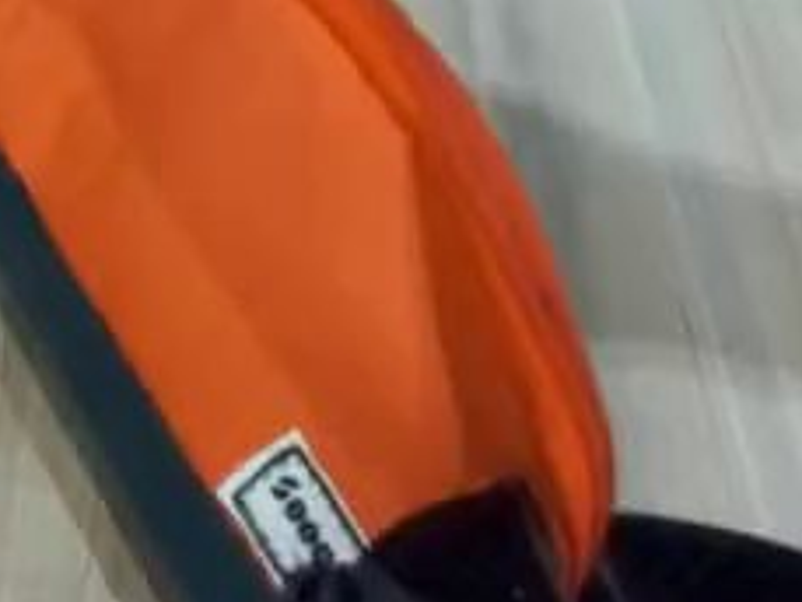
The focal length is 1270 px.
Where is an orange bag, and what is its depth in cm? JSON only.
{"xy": [229, 120], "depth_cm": 21.6}
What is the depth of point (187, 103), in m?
0.220
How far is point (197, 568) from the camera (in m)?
0.234
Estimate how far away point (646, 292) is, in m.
0.347
